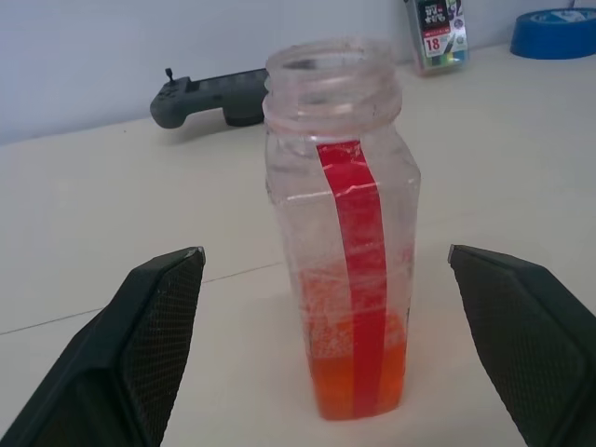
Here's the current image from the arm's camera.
Prompt: Compute the depth of the spot at pixel (517, 30) in camera coordinates. In mm, please.
Response: Roughly 566 mm from the viewpoint.

Prompt: How far is the spot at pixel (393, 337) located from the spot at pixel (517, 30), in mm?
Response: The distance is about 624 mm.

Prompt: which is deeper the spot at pixel (370, 271) or the spot at pixel (145, 368)
Response: Farther: the spot at pixel (370, 271)

Prompt: Between the spot at pixel (18, 317) and the spot at pixel (519, 278), which is at greater depth?
Response: I'd go with the spot at pixel (18, 317).

Prompt: Depth to the spot at pixel (512, 35), please. In mm, please.
Response: 580 mm or so.

